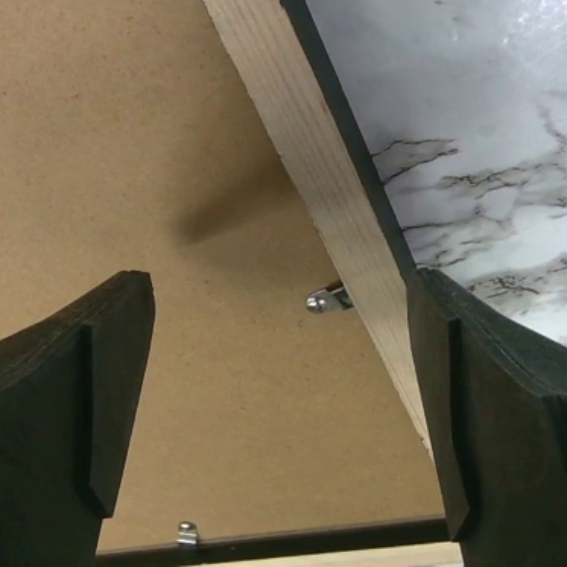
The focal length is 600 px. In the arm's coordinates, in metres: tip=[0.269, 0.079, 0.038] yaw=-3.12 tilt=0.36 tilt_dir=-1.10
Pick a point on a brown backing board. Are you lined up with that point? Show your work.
Brown backing board: pixel (37, 125)
Where the gripper would land: (292, 238)
Error right in the picture ≈ -0.068 m
Error up in the picture ≈ 0.030 m
Picture right, in the arm's axes = (cos(yaw), sin(yaw)) = (cos(-3.12), sin(-3.12)) = (-1.000, -0.022)
Picture up, in the arm's axes = (-sin(yaw), cos(yaw)) = (0.022, -1.000)
Move = error right × picture right + error up × picture up = -0.068 × (-1.000, -0.022) + 0.030 × (0.022, -1.000) = (0.069, -0.029) m
Target = tip + move = (0.269, 0.079) + (0.069, -0.029) = (0.338, 0.050) m
Length of the move = √(0.069² + (-0.029)²) = 0.075 m
Lined up (within 0.02 m)? 0.075 ≥ 0.02, so no
